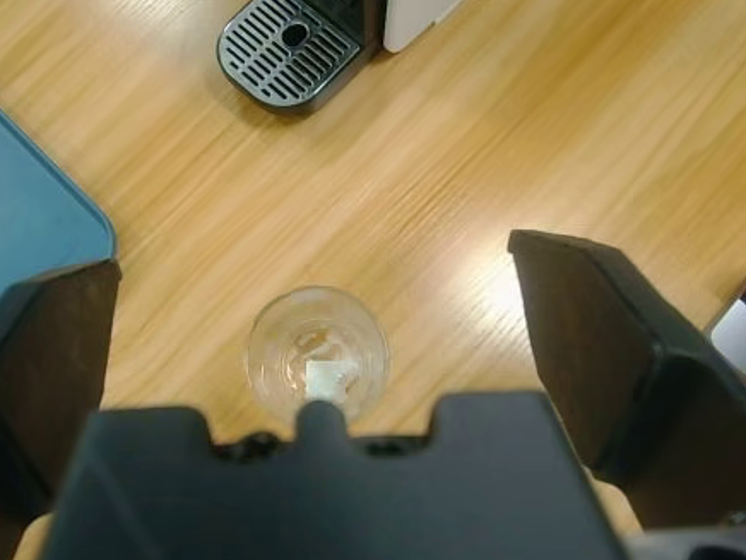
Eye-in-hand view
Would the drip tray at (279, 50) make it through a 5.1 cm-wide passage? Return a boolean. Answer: False
